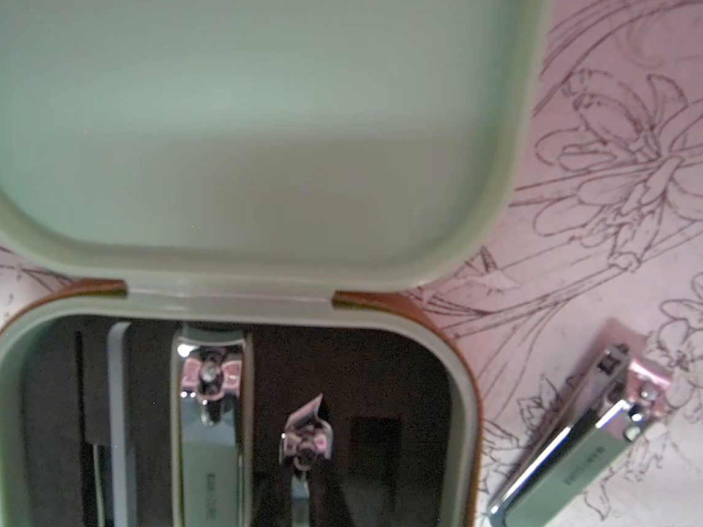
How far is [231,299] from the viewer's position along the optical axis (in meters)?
0.085

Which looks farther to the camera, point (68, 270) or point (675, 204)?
point (675, 204)

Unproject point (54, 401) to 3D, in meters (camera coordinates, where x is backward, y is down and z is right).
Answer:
(-0.086, 0.029, -0.067)

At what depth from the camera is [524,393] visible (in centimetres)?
11.6

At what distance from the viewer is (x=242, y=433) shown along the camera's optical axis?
3.61 inches

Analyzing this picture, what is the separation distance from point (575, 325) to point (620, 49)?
6.1cm

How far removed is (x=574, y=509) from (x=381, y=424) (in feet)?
0.223

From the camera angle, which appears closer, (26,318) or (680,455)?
(26,318)

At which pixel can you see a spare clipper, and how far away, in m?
(574, 444), 0.110 m

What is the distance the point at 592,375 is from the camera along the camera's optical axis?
113 millimetres

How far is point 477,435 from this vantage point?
0.321ft

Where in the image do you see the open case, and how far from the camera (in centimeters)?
(463, 401), 9.4 centimeters

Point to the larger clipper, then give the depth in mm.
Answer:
[209,465], 93 mm

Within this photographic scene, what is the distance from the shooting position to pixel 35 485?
89 millimetres

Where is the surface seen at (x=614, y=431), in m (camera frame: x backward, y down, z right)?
(-0.107, 0.037, 0.061)

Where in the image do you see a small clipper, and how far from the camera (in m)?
[304,437], 0.096 m

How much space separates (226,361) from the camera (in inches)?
3.45

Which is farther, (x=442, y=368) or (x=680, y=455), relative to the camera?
(x=680, y=455)

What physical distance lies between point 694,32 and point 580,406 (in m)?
0.084

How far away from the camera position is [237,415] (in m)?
0.090

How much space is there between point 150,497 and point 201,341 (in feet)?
0.130
